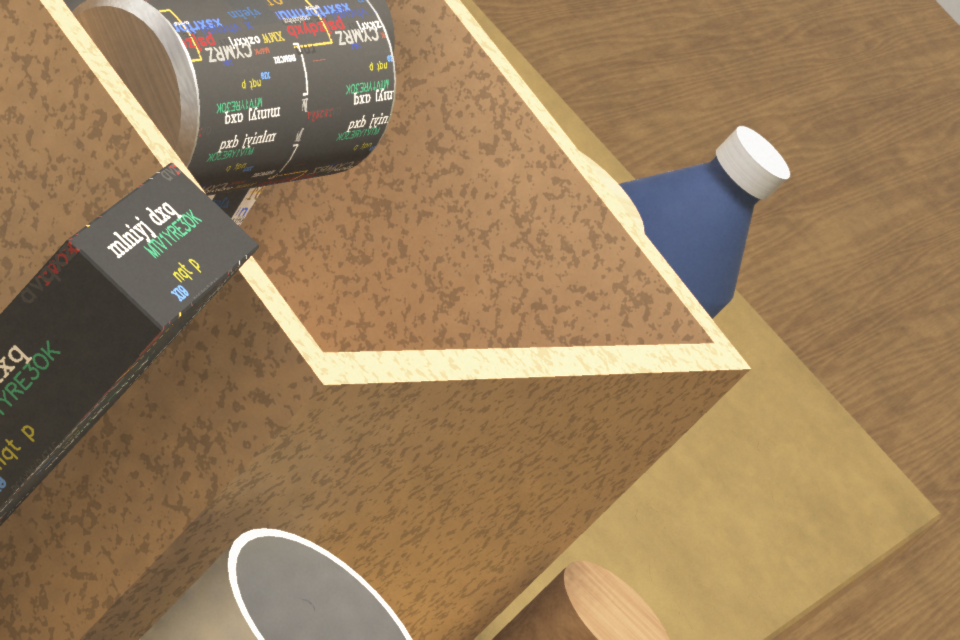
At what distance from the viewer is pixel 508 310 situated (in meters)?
1.45

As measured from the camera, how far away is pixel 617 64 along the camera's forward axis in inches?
181.63

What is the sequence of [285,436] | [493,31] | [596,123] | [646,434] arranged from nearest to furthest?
[285,436], [646,434], [493,31], [596,123]

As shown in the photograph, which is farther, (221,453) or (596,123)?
(596,123)

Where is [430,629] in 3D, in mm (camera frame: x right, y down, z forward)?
(-19, 120, 1423)

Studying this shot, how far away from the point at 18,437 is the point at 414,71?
41.0 centimetres

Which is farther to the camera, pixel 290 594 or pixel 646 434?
pixel 646 434

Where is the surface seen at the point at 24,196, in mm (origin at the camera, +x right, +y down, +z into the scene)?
(-150, -41, 1207)

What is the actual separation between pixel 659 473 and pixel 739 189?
0.750 feet

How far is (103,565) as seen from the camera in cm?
119.2

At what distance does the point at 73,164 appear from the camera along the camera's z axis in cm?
119.7

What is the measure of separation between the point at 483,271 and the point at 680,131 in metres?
3.16

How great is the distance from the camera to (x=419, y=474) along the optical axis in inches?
50.03

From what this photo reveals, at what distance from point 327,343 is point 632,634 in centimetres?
17.1

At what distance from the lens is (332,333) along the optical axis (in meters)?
1.49

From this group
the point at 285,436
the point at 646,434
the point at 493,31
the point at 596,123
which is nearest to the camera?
the point at 285,436

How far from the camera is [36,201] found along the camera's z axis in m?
1.21

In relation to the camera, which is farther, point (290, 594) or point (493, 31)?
point (493, 31)

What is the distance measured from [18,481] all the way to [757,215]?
351.3cm

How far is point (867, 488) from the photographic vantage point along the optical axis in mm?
1893

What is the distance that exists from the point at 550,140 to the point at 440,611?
7.42 inches

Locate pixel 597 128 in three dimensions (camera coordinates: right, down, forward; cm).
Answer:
(14.1, -22.9, 440.3)

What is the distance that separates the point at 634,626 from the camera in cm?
145.9
